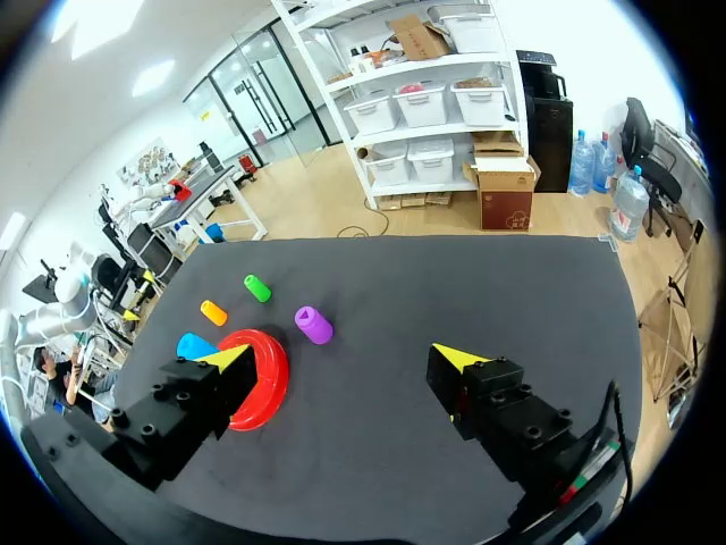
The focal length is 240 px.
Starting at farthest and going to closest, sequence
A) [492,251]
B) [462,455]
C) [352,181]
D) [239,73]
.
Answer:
[239,73] > [352,181] > [492,251] > [462,455]

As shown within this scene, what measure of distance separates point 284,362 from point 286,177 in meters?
3.264

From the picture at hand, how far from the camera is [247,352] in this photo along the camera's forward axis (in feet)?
0.326

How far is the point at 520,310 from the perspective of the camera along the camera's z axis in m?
0.243

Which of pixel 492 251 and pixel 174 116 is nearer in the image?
pixel 492 251

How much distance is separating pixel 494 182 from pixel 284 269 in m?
1.150

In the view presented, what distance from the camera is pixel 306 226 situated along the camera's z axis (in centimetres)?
204.0

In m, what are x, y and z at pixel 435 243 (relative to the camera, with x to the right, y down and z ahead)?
(0.138, -0.035, 0.372)

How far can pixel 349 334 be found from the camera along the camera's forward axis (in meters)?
0.325

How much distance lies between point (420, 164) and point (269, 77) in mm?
3354

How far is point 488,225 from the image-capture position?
4.072ft

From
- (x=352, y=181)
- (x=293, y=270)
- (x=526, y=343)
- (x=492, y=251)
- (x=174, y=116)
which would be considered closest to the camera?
(x=526, y=343)

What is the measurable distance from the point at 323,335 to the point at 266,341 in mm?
94

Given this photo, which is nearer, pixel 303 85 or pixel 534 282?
pixel 534 282

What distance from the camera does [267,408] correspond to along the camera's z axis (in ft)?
0.867

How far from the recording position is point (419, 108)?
3.711 feet

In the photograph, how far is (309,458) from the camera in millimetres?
218

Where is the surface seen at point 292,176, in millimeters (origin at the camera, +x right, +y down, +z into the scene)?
(-791, -1219, 3082)

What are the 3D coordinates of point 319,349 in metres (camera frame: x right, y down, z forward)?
(-0.043, 0.120, 0.326)

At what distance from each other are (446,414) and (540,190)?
5.943ft

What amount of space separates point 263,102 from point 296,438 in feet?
14.861

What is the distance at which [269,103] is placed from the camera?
3.293 metres

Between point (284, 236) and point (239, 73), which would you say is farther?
point (239, 73)
